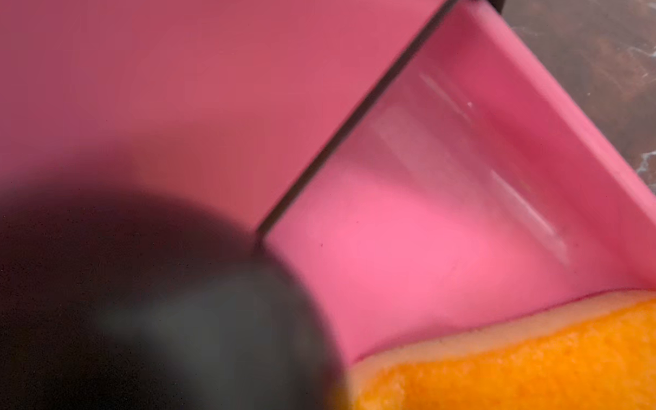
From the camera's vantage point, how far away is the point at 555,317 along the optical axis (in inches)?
4.12

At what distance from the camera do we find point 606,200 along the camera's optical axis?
89 millimetres

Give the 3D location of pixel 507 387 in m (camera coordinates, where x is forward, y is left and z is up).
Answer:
(0.095, -0.051, -0.048)

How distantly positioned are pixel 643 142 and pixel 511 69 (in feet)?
0.487

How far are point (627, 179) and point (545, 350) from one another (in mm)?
50

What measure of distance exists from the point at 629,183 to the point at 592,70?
0.140 m

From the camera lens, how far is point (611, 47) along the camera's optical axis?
0.613 feet

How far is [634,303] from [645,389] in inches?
0.95

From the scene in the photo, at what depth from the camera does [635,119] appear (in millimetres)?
173

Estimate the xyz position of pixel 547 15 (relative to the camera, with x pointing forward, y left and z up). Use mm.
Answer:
(199, -127, 102)

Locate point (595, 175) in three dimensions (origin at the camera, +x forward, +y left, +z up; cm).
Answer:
(8.6, -7.0, 0.7)

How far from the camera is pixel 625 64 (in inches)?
7.19

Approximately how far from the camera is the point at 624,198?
8.5 cm

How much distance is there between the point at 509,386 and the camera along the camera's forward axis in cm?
9.5

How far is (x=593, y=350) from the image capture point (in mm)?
98

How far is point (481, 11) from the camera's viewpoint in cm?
7.7
